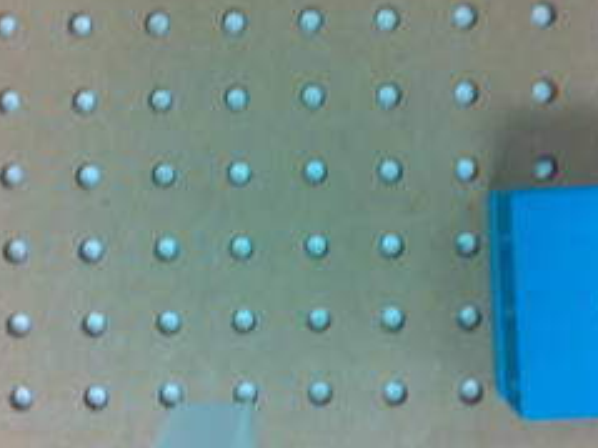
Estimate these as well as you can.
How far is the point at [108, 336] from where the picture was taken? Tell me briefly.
About 25.9 centimeters.
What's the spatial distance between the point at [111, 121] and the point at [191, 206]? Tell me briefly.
Looks like 3.9 centimeters.
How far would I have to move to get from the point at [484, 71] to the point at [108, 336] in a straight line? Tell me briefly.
15.3 centimeters or so.
